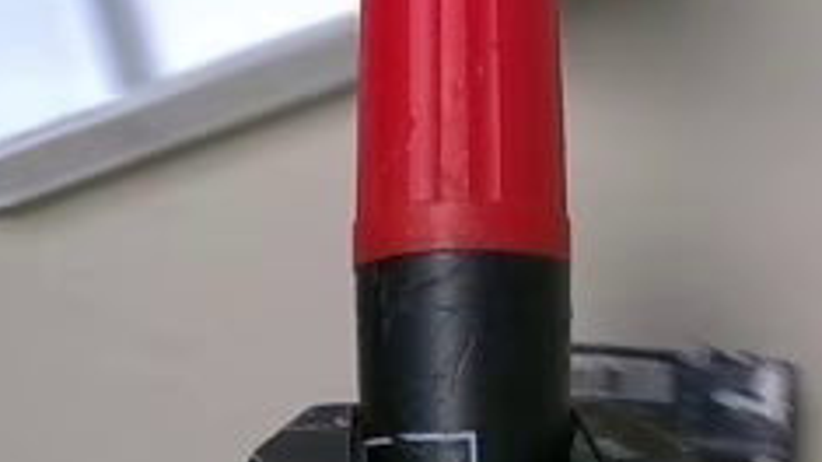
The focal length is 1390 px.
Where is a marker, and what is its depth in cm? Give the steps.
Location: (463, 99)
Edge pixels: (368, 458), (568, 455)
Size in the image = sqrt((568 - 368)^2 + (458 - 455)^2) = 200 px
Actual size ≈ 1.6 cm
Depth = focal length * actual size / size in the image = 1390 * 1.6 / 200 = 11.1 cm
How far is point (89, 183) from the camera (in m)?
0.211
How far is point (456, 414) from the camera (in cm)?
10.9
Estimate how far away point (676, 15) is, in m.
0.205
